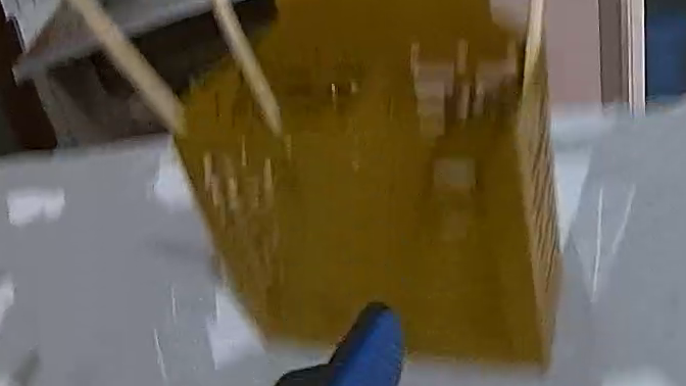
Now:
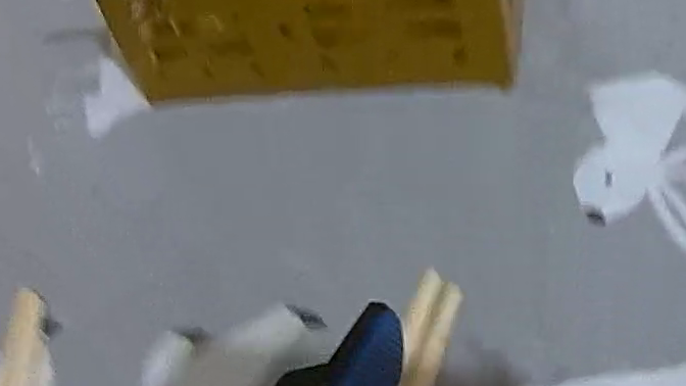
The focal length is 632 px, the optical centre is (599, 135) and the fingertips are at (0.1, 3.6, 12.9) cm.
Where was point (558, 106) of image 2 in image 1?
out of view
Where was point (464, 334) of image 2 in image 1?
out of view
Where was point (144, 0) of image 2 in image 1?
[257, 255]
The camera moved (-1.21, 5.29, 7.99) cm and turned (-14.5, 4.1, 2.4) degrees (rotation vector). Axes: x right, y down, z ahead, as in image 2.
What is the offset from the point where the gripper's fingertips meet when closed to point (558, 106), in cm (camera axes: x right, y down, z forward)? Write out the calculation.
Match in image 1: out of view, so can't triangulate
Depth by eye ~ 19.0 cm
Right of the camera = (x - centre x) * depth / focal length = (558 - 599) * 19.0 / 632 = -1.2 cm
Down from the camera = (y - centre y) * depth / focal length = (106 - 135) * 19.0 / 632 = -0.9 cm
Offset = (right, down, depth) - fingertips = (-1.2, -0.9, 19.0) - (0.1, 3.6, 12.9) = (-1.3, -4.5, 6.1) cm
Would closing now pinch that exact spot? no
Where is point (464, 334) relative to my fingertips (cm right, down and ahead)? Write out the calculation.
Match in image 1: out of view, so can't triangulate
Depth by eye ~ 13.9 cm
Right of the camera ~ -3.1 cm
Down from the camera ~ 4.6 cm
Offset = (right, down, depth) - fingertips = (-3.1, 4.6, 13.9) - (0.1, 3.6, 12.9) = (-3.2, 1.0, 1.0) cm
Would closing now pinch that exact spot? maybe
